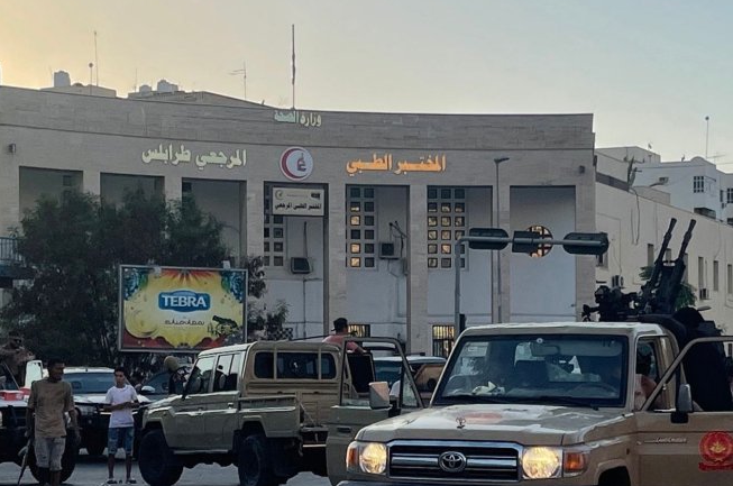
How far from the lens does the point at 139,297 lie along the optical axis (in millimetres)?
55730

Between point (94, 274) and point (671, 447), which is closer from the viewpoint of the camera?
point (671, 447)

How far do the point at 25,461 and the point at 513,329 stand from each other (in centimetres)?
1242

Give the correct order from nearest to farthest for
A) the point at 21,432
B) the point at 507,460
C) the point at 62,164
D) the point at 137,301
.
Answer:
the point at 507,460 < the point at 21,432 < the point at 137,301 < the point at 62,164

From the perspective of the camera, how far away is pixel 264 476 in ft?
77.5

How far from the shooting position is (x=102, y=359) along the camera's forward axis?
65366 mm

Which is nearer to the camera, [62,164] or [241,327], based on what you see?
[241,327]

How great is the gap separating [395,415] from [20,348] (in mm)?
18029

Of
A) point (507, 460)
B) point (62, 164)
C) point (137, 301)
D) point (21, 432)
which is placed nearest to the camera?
point (507, 460)

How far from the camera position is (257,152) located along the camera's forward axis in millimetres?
79253

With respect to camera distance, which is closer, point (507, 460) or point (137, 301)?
point (507, 460)

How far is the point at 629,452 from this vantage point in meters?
12.6

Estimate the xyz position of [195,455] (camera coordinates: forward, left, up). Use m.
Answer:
(25.25, 2.37, -2.96)

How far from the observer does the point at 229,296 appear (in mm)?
56716

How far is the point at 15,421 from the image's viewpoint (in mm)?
25973

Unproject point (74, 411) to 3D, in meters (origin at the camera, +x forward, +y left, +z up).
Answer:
(23.22, 3.72, -2.15)

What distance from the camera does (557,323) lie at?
13.4m

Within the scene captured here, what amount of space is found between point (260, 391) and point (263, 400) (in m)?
0.19

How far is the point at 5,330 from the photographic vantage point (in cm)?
6821

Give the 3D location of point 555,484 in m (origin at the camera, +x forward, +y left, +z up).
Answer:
(11.45, -1.21, -1.55)

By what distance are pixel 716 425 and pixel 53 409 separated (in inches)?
415

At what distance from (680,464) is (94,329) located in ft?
176

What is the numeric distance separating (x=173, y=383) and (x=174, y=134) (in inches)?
1663
